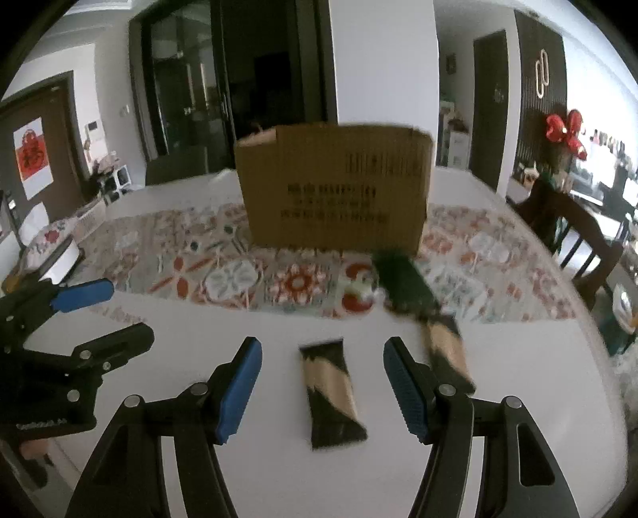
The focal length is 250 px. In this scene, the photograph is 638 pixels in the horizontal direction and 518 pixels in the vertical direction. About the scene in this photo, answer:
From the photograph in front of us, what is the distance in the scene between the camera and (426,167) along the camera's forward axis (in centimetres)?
22.4

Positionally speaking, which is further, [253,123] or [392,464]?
[253,123]

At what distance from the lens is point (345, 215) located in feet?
0.936

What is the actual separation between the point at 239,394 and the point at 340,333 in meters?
0.157

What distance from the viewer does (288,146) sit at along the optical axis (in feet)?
0.788

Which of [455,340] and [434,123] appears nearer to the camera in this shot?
[455,340]

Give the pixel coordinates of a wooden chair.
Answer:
(577,218)

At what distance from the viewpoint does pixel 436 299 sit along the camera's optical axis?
0.783ft

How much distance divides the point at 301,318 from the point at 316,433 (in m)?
0.118

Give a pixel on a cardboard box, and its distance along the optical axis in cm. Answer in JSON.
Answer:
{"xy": [335, 187], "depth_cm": 26.3}

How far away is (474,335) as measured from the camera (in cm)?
20.5

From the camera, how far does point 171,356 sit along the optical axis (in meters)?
0.209

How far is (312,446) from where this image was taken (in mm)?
145

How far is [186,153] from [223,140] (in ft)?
2.906

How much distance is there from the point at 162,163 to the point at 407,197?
100.8 centimetres

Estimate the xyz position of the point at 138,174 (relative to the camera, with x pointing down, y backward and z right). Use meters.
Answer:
(-0.863, -1.550, -1.587)

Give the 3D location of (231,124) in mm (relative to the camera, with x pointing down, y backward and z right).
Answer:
(-1034, -1377, -632)

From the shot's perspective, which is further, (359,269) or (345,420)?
(359,269)

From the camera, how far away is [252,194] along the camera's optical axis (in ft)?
0.956

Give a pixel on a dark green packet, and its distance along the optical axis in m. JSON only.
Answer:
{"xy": [403, 285], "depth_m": 0.255}

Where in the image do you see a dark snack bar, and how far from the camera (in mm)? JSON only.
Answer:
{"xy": [332, 393], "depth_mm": 171}
